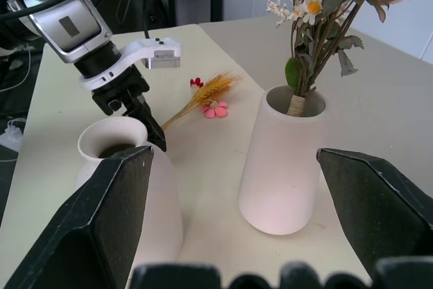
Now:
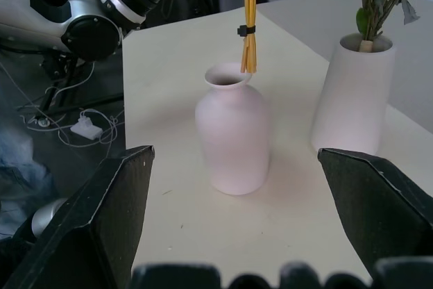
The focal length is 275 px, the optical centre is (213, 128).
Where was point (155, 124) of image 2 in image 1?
[54, 168]
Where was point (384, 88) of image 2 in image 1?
[315, 156]
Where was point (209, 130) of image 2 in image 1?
hidden
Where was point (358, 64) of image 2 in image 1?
[285, 129]
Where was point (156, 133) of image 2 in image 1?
[51, 181]
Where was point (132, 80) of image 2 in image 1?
[40, 105]
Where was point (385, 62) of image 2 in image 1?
[317, 129]
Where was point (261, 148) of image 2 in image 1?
[161, 229]
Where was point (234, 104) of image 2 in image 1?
hidden
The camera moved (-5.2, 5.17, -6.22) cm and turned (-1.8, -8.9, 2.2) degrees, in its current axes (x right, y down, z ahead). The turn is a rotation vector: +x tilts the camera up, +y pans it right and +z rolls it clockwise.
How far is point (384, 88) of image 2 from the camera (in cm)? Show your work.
In image 1: (315, 156)
Lens distortion: small
Corrected for the turn = (315, 156) rotated by (1.8, 8.9, -2.2) degrees = (368, 144)
Shift in y = 144 − 88 = 56 px
Pixels from centre = 144 − 128 = 16 px
Depth = (focal length × move down − pixels from centre × move ahead) ÷ shift = (275 × 5.17 − 16 × (-6.22)) ÷ 56 = (1421.75 − (-99.52)) ÷ 56 = 1521.27 ÷ 56 = 27.2 cm
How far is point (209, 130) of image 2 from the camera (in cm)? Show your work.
In image 1: hidden, so can't triangulate
Depth ≈ 26.5 cm
